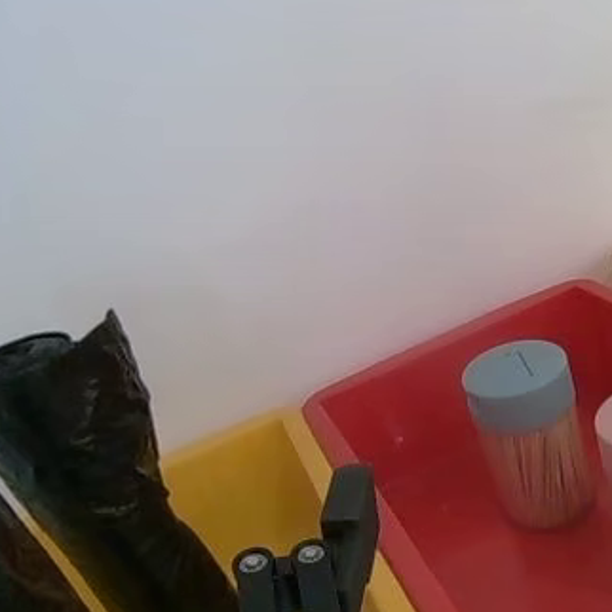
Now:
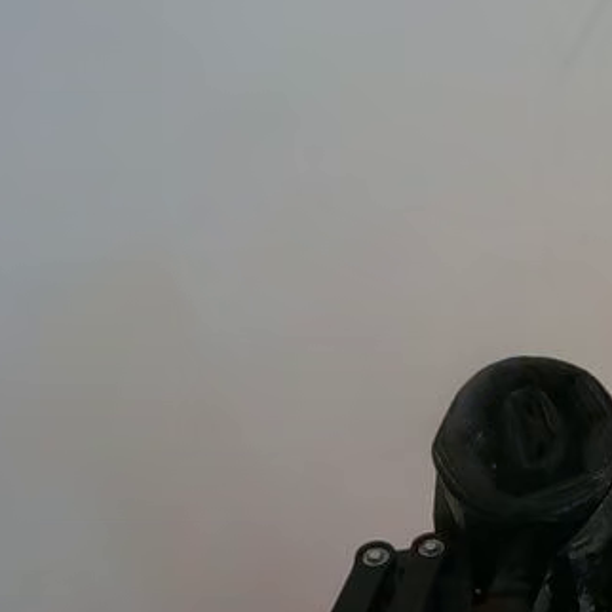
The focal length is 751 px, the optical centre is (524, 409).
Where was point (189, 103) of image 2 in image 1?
out of view
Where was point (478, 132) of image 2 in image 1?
out of view
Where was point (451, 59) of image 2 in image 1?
out of view
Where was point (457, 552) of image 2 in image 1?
moved
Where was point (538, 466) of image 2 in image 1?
moved
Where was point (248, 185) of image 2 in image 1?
out of view
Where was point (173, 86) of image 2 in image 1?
out of view
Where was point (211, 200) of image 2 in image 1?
out of view
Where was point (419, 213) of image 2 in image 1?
out of view
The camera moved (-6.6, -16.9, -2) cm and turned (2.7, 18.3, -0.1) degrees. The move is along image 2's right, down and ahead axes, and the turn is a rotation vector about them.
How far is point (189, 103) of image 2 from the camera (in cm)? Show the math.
Same point in image 1: out of view, so can't triangulate
Estimated depth ~ 29.8 cm
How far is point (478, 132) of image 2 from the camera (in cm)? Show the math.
Same point in image 1: out of view, so can't triangulate
Estimated depth ~ 40.4 cm
